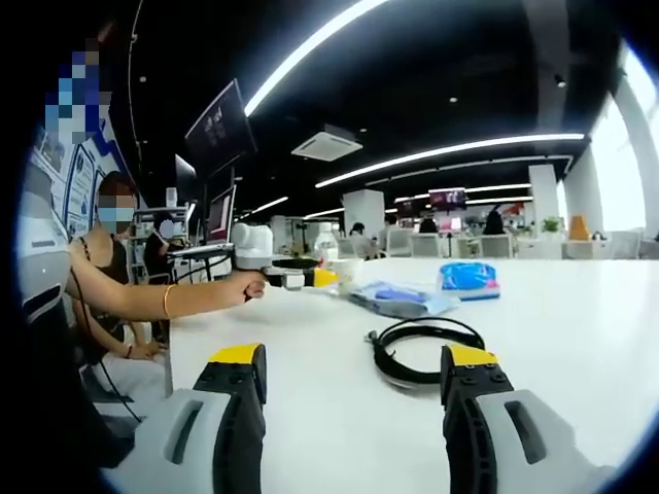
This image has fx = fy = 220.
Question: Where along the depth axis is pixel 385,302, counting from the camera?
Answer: 36.5 centimetres

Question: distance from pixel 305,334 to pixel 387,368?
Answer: 15.3 centimetres

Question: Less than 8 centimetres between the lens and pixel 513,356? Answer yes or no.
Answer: no

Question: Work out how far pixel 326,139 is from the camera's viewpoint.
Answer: 341.2 centimetres

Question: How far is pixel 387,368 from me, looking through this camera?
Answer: 18.5 centimetres

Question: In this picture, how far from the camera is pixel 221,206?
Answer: 87.4 centimetres

